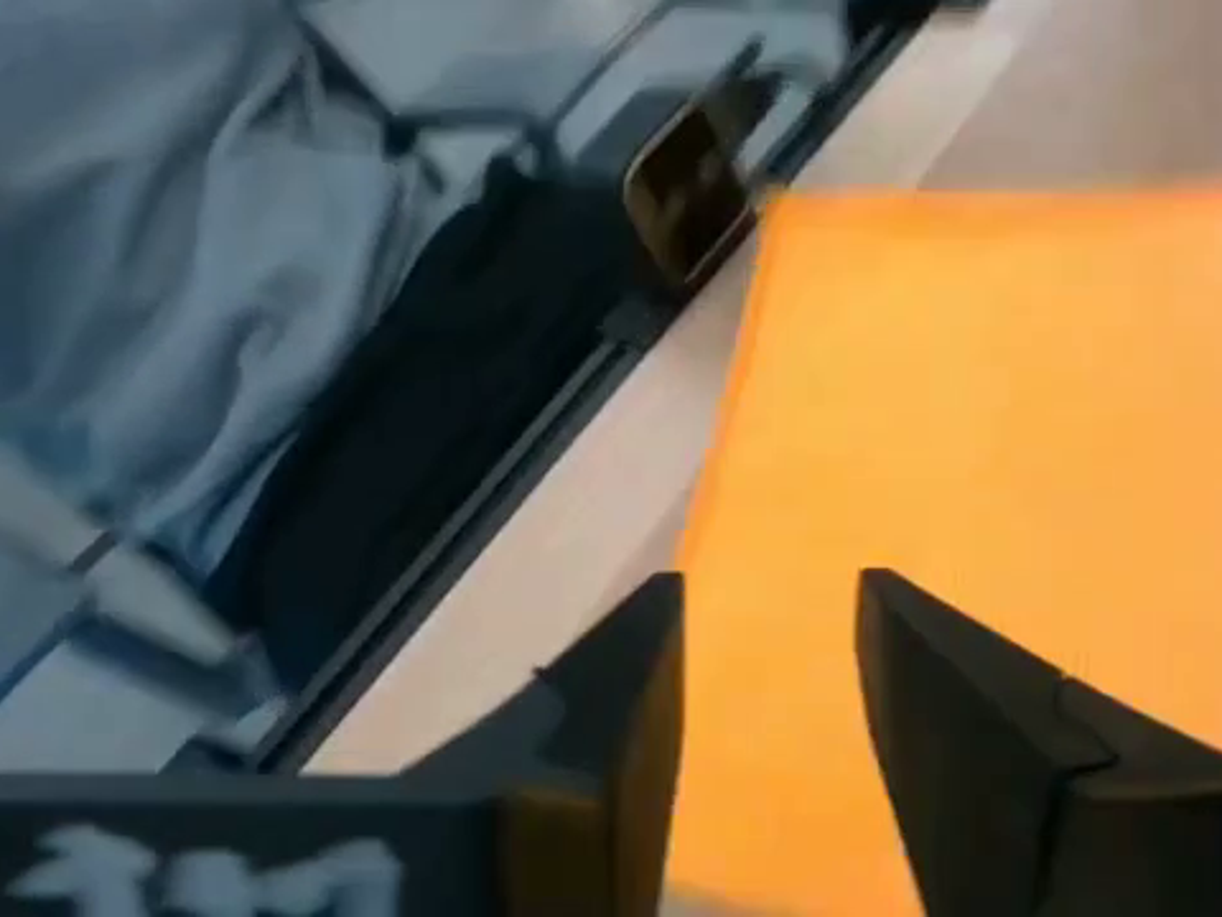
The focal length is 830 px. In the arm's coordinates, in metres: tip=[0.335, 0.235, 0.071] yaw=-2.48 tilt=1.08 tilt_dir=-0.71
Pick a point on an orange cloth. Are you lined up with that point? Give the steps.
Orange cloth: at (1144, 436)
Going straight down, the gripper lands at: (876, 783)
Offset right in the picture: about 0.071 m
Offset up in the picture: about 0.069 m
Picture right, in the arm's axes = (cos(yaw), sin(yaw)) = (cos(-2.48), sin(-2.48)) = (-0.789, -0.614)
Picture up, in the arm's axes = (-sin(yaw), cos(yaw)) = (0.614, -0.789)
Move = offset right * picture right + offset up * picture up = 0.071 * (-0.789, -0.614) + 0.069 * (0.614, -0.789) = (-0.014, -0.098) m
Goal = tip + move = (0.335, 0.235) + (-0.014, -0.098) = (0.321, 0.137) m
Distance to move = sqrt((-0.014)^2 + (-0.098)^2) = 0.099 m
Lined up (within 0.02 m)? 0.099 >= 0.02, so no
